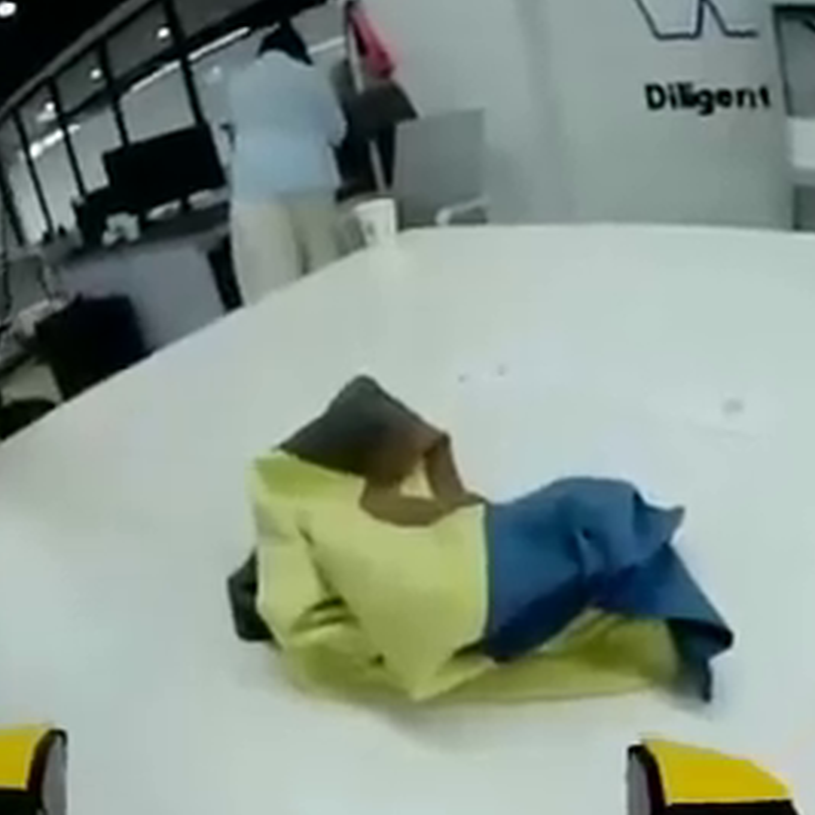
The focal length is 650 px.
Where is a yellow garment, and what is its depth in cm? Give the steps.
Pixel: (370, 602)
Edges: (430, 696), (482, 508)
Size in the image = sqrt((482 - 430)^2 + (696 - 508)^2) = 195 px
Real size ≈ 8.1 cm
Distance = focal length * real size / size in the image = 650 * 8.1 / 195 = 27.0 cm
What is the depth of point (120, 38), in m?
4.15
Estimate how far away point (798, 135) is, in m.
1.36
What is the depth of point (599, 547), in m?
0.25
